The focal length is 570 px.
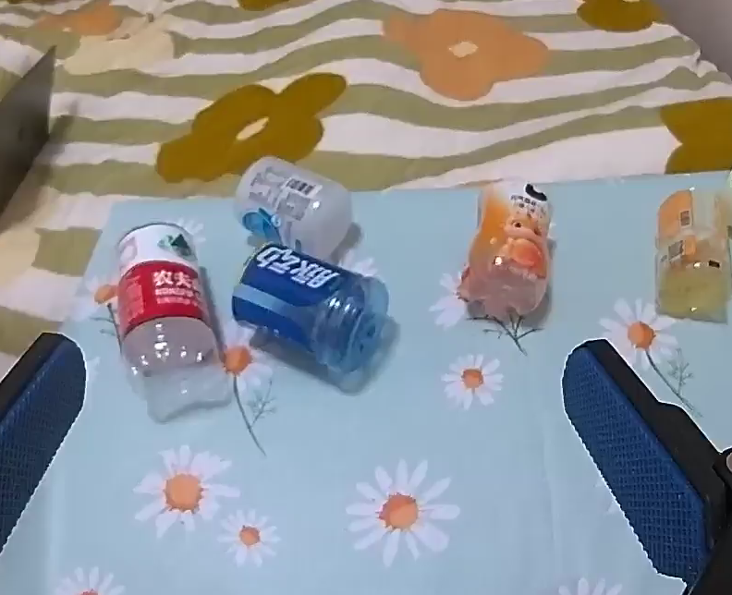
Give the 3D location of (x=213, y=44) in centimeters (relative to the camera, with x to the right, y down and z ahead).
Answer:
(-29.6, -48.5, 100.0)

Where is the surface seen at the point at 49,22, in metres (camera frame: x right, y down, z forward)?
(-0.736, -0.606, 1.055)

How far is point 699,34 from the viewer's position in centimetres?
102.1

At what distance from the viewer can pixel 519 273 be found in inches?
14.01

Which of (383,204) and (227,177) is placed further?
(227,177)

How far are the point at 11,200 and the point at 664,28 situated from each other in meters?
1.204

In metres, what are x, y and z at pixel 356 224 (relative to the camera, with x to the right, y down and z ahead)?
(-0.008, -0.059, 0.459)

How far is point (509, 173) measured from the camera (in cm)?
64.1

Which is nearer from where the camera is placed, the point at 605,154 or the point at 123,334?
the point at 123,334

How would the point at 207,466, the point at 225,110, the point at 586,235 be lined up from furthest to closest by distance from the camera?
1. the point at 225,110
2. the point at 586,235
3. the point at 207,466

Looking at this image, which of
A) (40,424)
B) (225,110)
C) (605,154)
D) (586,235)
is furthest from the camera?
(225,110)

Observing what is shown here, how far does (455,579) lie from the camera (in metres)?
0.297

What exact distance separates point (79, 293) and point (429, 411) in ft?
0.949

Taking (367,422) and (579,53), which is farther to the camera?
(579,53)

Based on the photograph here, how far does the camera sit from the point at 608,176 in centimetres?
61.1

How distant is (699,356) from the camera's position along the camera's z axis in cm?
36.2

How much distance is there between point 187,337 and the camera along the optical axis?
34.9 centimetres

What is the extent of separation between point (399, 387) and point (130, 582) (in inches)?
8.42

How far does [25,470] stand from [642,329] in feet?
1.291

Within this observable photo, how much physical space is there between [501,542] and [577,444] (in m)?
0.079

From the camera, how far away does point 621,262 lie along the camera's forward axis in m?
0.417

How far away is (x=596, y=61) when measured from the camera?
2.825 feet

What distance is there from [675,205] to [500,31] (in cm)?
69.8
